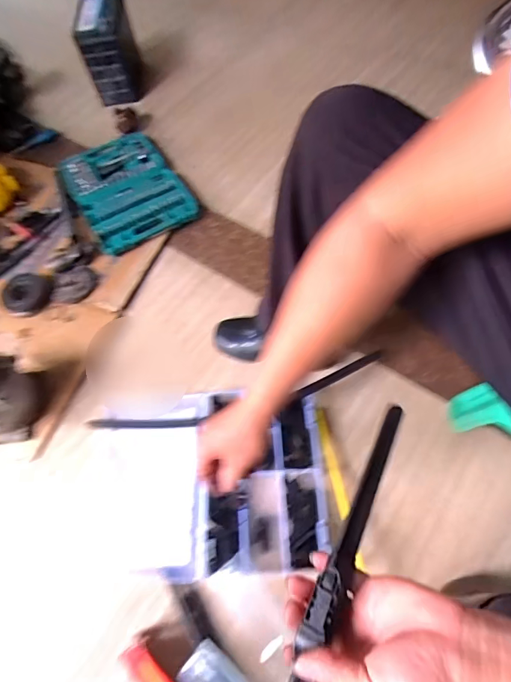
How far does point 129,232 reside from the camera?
95.5 centimetres

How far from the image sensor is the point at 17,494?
30.26 inches

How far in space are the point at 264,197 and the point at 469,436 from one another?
72.9 cm

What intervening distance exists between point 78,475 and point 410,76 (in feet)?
4.707

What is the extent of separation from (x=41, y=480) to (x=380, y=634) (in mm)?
701

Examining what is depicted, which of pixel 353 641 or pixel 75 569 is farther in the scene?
pixel 75 569

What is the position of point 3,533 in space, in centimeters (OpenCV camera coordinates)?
(-47.4, 36.1, 75.0)

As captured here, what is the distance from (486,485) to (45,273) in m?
1.011

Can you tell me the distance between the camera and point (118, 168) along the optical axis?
3.473 feet

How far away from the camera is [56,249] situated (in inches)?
38.02

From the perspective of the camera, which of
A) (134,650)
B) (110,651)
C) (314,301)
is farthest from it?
(110,651)

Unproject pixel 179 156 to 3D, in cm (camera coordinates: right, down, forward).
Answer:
(-21.4, -52.0, 111.4)

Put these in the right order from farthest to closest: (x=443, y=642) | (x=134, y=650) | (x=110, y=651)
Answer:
(x=110, y=651) > (x=134, y=650) > (x=443, y=642)

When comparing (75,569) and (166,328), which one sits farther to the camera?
(166,328)

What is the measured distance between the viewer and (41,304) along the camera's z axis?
2.918ft

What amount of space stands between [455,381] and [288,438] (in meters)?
0.340

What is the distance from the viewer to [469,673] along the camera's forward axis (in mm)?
229

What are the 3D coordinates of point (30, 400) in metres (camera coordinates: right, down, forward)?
(-0.414, 0.109, 0.734)

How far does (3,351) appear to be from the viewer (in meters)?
0.877

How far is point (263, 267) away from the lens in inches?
35.51

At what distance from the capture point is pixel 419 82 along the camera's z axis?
4.032 feet

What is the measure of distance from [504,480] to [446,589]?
21.1 cm

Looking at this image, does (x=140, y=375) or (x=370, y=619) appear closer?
(x=370, y=619)
